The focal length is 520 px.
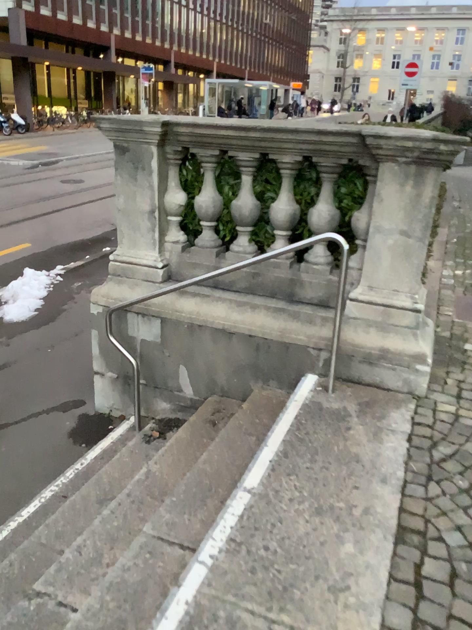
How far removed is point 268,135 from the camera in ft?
10.1

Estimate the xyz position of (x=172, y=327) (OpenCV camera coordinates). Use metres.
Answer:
(-0.43, 0.13, 3.54)

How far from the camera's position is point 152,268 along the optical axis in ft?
11.8

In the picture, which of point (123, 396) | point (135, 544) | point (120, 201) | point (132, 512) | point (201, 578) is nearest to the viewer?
point (201, 578)

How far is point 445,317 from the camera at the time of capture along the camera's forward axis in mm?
3984

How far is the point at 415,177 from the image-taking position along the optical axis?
111 inches

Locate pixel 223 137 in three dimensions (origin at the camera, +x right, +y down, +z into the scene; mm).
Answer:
(-70, -1051, 3209)

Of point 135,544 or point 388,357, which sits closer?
point 135,544

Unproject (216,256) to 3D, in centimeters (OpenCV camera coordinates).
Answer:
(-13, -35, 352)

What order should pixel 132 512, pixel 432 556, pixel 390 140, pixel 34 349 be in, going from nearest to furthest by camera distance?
pixel 432 556 → pixel 132 512 → pixel 390 140 → pixel 34 349

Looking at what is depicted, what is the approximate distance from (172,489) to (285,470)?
1.87 feet

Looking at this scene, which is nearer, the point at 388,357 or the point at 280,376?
the point at 388,357

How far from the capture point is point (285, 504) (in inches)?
83.0

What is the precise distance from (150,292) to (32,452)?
1356mm

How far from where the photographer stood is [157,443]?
311 centimetres

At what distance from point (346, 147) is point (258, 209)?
709 millimetres

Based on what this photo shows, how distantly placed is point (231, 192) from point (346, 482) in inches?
79.9

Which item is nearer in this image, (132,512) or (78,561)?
(78,561)

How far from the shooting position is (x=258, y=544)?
6.24ft

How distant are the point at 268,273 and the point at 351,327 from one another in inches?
25.9

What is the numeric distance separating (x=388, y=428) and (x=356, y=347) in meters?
0.60

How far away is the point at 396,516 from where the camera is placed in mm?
2059

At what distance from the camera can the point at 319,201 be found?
126 inches
